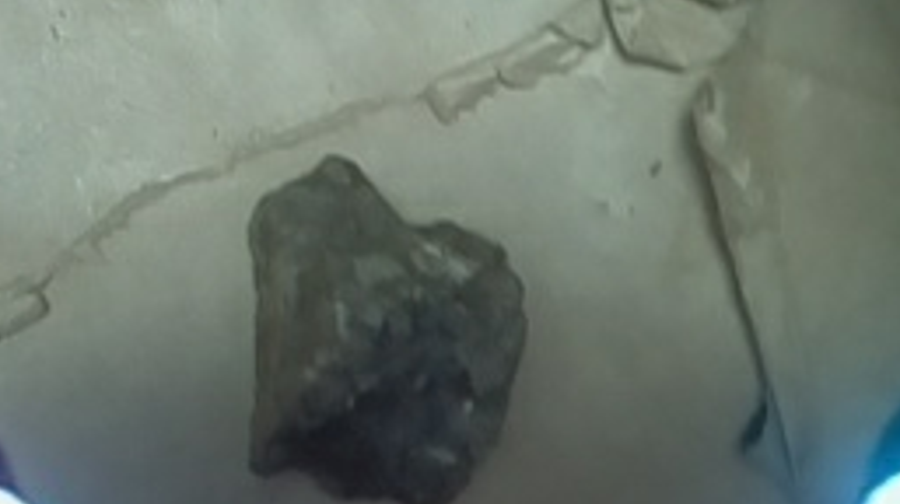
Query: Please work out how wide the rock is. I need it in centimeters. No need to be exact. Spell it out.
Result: Three centimetres
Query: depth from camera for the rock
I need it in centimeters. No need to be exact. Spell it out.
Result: Twelve centimetres
